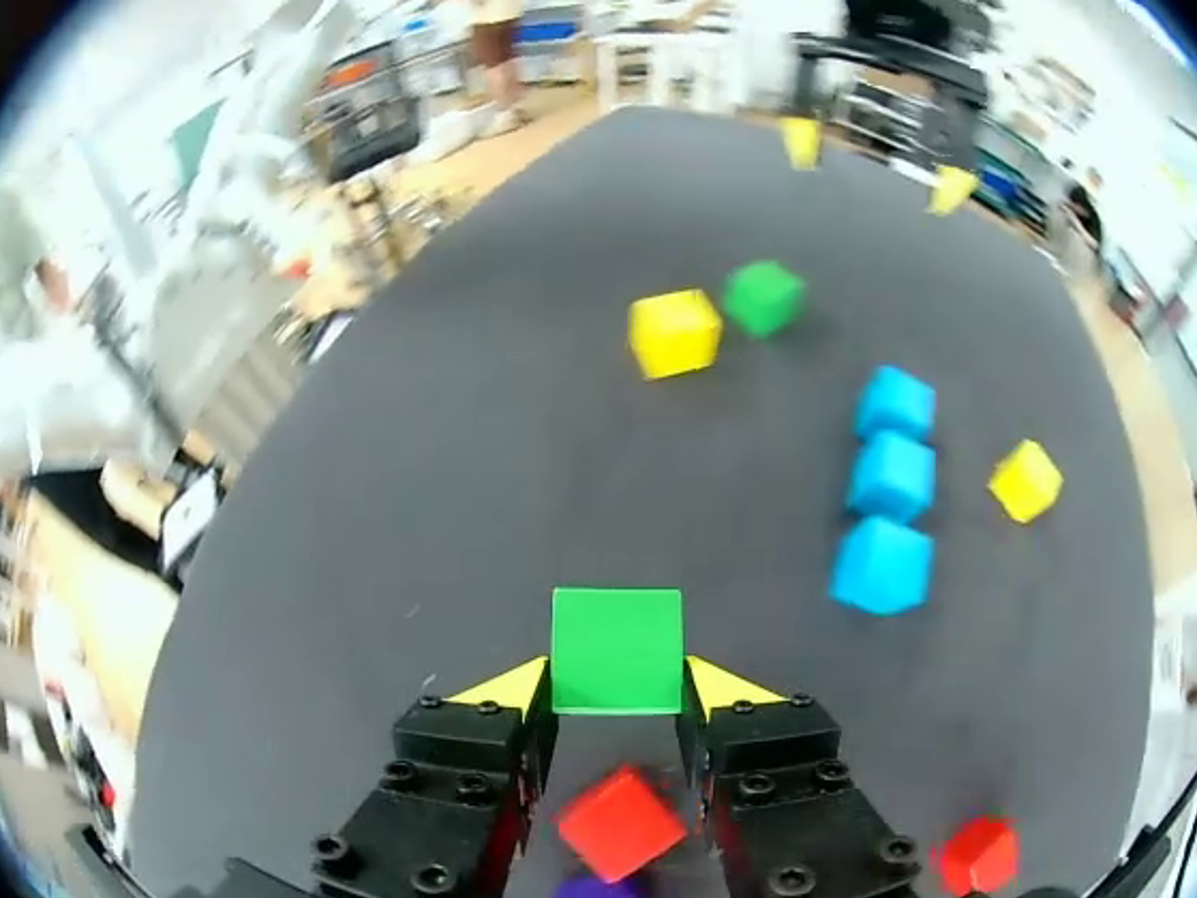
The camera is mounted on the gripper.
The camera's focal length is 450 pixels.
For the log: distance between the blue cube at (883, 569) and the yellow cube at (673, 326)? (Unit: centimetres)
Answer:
14.5 centimetres
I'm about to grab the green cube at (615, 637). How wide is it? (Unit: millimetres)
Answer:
31 millimetres
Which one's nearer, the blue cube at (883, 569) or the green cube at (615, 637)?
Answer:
the green cube
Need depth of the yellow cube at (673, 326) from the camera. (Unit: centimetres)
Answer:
20.8 centimetres
